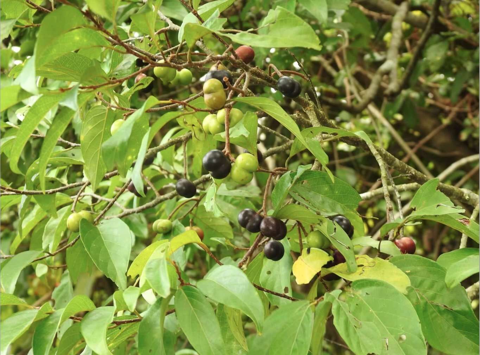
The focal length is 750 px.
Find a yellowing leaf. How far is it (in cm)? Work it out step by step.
Pixel: (374, 272)
Edges: (326, 269), (409, 279)
Apparent size = sqrt((409 - 326)^2 + (279 - 269)^2) = 84 px
Physical size ≈ 3.9 cm
Distance from the camera = focal length * physical size / apparent size = 750 * 3.9 / 84 = 34.8 cm
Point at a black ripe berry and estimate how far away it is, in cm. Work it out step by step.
Pixel: (217, 164)
Edges: (207, 153), (227, 175)
Apparent size = sqrt((227 - 207)^2 + (175 - 153)^2) = 30 px
Physical size ≈ 1.4 cm
Distance from the camera = focal length * physical size / apparent size = 750 * 1.4 / 30 = 35.0 cm
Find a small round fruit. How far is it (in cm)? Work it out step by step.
Pixel: (214, 94)
Edges: (210, 79), (217, 109)
Apparent size = sqrt((217 - 210)^2 + (109 - 79)^2) = 31 px
Physical size ≈ 1.4 cm
Distance from the camera = focal length * physical size / apparent size = 750 * 1.4 / 31 = 33.9 cm
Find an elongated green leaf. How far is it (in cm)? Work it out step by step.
Pixel: (280, 33)
Edges: (219, 33), (314, 31)
Apparent size = sqrt((314 - 219)^2 + (33 - 31)^2) = 95 px
Physical size ≈ 4.0 cm
Distance from the camera = focal length * physical size / apparent size = 750 * 4.0 / 95 = 31.6 cm
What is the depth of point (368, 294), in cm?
33.5
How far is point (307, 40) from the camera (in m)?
0.311
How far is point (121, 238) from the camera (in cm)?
38.6
